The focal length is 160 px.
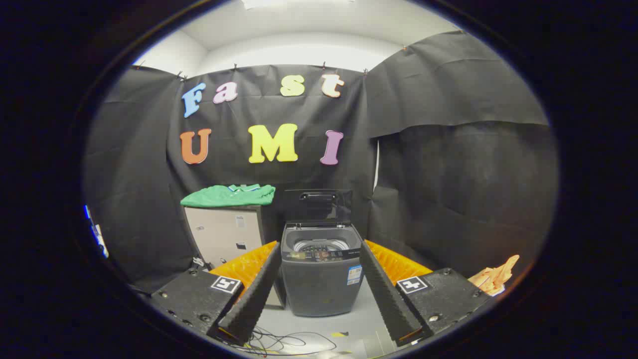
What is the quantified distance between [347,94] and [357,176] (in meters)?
0.815

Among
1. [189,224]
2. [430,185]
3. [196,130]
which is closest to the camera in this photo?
[189,224]

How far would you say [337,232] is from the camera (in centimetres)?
91.2

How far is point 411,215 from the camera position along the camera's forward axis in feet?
3.084

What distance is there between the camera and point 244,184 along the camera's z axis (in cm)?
114.7

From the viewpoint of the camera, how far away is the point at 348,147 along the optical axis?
129.4cm

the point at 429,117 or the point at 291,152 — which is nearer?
the point at 429,117

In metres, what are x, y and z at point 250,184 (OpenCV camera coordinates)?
(-0.556, -0.012, 1.158)

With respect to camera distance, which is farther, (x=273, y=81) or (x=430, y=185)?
(x=273, y=81)

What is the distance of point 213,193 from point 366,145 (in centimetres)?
116.1

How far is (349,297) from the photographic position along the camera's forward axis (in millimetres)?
776

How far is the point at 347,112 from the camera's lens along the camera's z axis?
1204 millimetres

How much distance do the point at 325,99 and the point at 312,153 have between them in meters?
0.527

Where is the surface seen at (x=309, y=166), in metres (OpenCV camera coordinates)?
(-0.102, -0.169, 1.240)

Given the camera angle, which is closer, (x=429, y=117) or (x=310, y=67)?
(x=429, y=117)

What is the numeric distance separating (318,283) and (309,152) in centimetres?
100.6

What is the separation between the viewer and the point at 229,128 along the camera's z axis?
3.357 feet

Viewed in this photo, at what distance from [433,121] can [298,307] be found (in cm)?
143.7

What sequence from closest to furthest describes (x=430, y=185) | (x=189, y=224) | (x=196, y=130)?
1. (x=189, y=224)
2. (x=430, y=185)
3. (x=196, y=130)

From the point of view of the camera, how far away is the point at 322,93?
112.7 cm

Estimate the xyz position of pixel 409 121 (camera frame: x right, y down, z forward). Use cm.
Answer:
(47.6, -41.0, 75.8)

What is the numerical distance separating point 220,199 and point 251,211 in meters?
0.157

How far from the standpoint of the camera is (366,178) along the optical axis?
51.89 inches
